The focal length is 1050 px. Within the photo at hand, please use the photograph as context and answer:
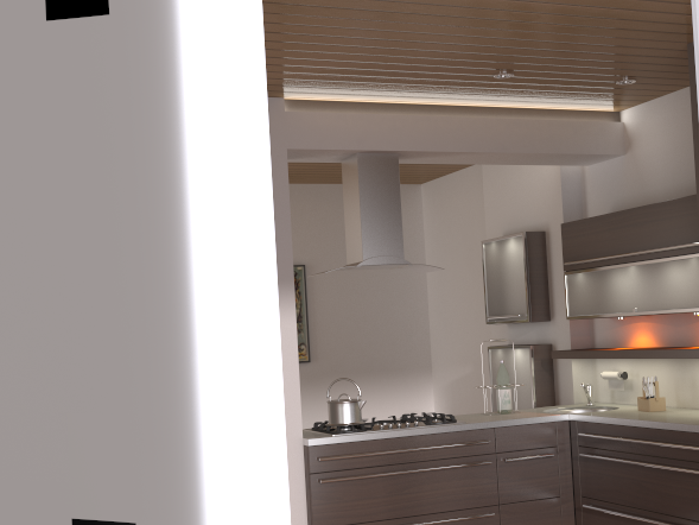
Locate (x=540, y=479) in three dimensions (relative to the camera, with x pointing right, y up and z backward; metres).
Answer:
(1.09, -1.23, -5.89)

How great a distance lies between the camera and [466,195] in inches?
328

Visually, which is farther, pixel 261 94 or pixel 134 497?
pixel 261 94

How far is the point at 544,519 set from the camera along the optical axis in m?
5.88

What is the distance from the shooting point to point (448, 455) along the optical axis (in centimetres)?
570

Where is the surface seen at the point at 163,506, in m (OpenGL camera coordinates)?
(-0.32, -0.42, -1.81)

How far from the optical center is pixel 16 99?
5.86 feet

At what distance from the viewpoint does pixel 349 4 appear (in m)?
4.11

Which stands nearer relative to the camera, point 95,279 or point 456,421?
point 95,279

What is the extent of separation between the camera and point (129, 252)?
1830mm

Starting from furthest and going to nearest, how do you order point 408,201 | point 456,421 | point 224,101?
point 408,201
point 456,421
point 224,101

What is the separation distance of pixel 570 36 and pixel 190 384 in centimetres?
334

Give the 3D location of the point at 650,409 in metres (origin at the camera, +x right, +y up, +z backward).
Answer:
(1.69, -0.82, -5.80)

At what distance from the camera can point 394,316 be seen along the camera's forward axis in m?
8.93

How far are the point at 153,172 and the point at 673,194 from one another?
465cm

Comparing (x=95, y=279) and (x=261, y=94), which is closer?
(x=95, y=279)

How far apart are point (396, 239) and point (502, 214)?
1.85m

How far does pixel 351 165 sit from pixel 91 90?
13.5ft

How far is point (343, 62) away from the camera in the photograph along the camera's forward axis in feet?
16.3

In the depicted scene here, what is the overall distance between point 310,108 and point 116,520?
4122 mm

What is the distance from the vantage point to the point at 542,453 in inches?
233

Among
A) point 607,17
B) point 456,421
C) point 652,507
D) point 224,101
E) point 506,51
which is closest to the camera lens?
point 224,101

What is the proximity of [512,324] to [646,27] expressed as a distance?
3.16 meters
